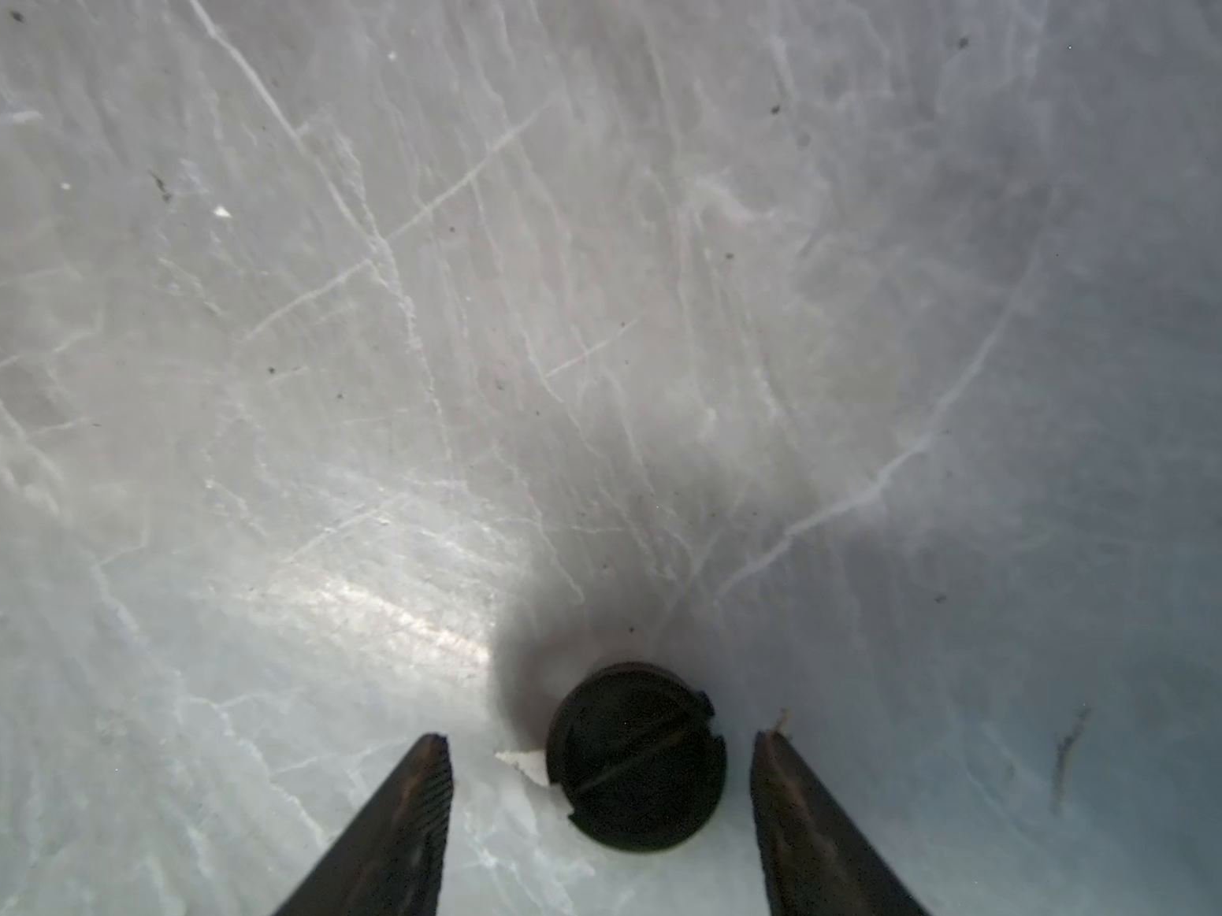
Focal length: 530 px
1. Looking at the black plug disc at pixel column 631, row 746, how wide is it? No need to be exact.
33 millimetres
